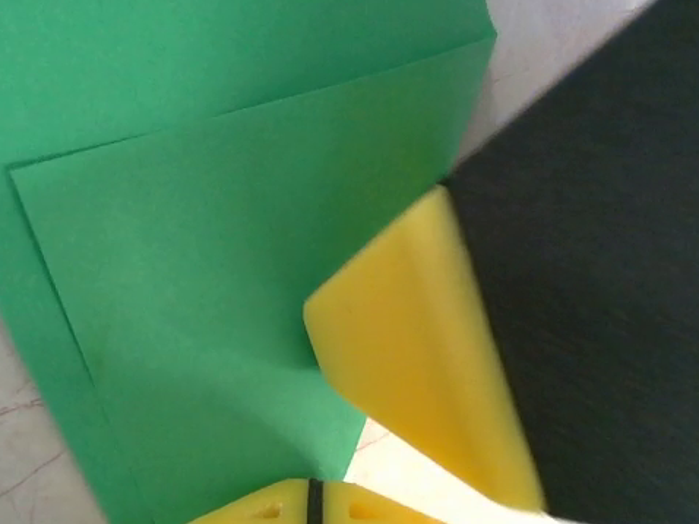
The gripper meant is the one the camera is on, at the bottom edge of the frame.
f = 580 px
1. From the wrist camera view, how far is the green paper at pixel column 24, row 53 from the fingertips? No need to be exact.
8 cm
